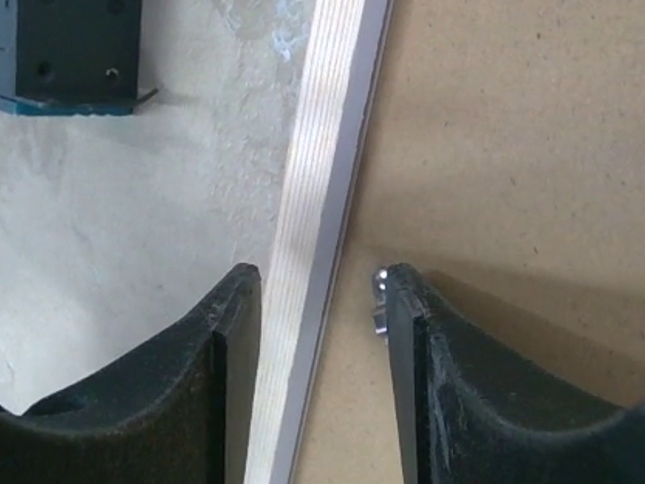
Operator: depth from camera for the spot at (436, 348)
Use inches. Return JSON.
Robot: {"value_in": 3.7}
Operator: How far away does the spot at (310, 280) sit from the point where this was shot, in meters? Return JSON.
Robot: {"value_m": 0.164}
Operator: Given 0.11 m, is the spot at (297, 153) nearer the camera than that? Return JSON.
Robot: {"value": false}
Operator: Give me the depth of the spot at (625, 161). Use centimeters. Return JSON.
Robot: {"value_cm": 12.0}
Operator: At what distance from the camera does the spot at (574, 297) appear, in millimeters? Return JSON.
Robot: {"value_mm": 130}
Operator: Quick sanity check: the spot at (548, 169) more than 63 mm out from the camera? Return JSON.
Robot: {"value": true}
